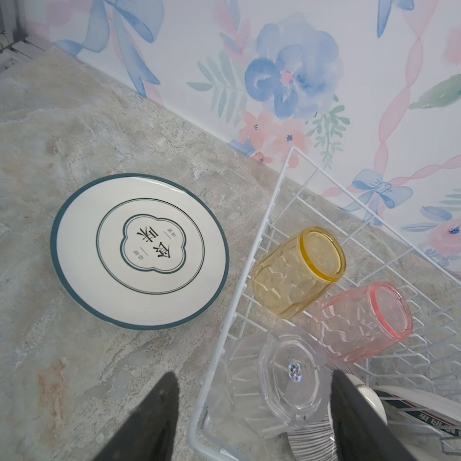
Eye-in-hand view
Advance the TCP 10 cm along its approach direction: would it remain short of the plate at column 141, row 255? Yep
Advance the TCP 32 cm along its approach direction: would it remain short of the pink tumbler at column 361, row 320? Nope
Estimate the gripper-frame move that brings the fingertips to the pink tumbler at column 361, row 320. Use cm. Move 12 cm to the right, 12 cm down and 16 cm forward.
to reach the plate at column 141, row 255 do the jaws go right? Nope
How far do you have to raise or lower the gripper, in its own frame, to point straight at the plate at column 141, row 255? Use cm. The up/down offset of the plate at column 141, row 255 from the tool axis, in the end effector's frame, is 6 cm down.
